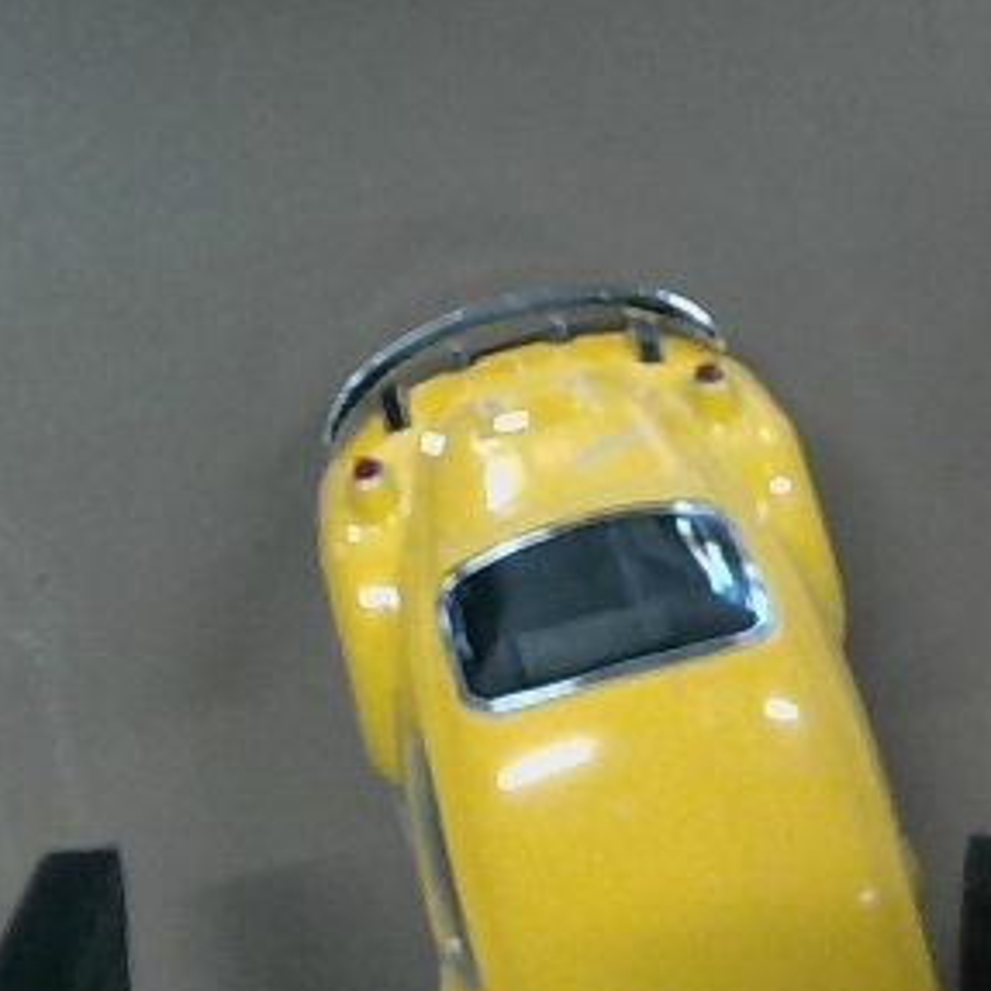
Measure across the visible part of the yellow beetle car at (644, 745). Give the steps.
True size ≈ 4.0 cm
Edges: (405, 806), (853, 693)
Size in pixels = √((853 - 405)² + (806 - 693)²) = 462 px
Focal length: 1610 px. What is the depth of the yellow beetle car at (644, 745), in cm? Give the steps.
Depth = focal length × true size / size in pixels = 1610 × 4.0 / 462 = 13.9 cm
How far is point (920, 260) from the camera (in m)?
0.171
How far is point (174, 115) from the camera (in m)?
0.172
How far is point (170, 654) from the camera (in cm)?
17.1
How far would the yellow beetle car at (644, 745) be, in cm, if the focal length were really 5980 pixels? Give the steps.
Depth = focal length × true size / size in pixels = 5980 × 4.0 / 462 = 51.8 cm
